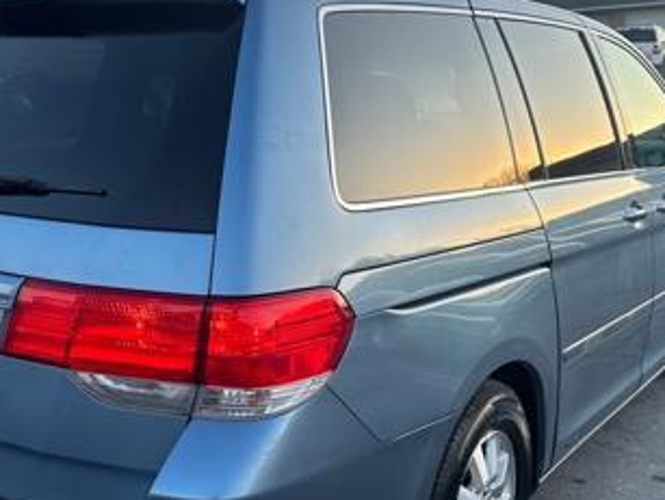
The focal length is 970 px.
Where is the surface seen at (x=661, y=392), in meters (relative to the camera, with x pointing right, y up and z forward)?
(1.67, -0.74, 5.19)

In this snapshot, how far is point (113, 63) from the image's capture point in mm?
2235

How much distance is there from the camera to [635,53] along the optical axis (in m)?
4.58

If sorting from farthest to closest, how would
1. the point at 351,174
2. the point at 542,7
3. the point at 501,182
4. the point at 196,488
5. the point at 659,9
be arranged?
the point at 659,9 → the point at 542,7 → the point at 501,182 → the point at 351,174 → the point at 196,488

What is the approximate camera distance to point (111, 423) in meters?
1.95

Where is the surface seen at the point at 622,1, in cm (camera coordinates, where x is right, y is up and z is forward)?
(1542, 1337, 5452)

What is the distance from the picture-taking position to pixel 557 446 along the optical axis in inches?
130

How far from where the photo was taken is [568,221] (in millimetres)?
3203

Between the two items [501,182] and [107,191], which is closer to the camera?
[107,191]

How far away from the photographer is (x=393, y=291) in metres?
2.25

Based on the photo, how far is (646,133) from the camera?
429 cm

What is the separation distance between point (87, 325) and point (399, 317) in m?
0.73

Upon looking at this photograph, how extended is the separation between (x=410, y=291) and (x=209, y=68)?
698mm

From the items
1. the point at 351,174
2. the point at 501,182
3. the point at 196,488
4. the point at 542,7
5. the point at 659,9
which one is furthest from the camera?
the point at 659,9

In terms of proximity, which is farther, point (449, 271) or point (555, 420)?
point (555, 420)

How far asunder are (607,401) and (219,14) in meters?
2.29

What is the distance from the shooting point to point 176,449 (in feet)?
6.31

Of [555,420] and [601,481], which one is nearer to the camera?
[555,420]

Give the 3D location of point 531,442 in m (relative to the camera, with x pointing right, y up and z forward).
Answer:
(0.62, -0.60, 3.11)

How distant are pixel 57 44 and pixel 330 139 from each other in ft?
2.39

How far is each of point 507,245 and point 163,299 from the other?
1200 mm

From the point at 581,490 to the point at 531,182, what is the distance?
151cm

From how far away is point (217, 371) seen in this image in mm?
1917
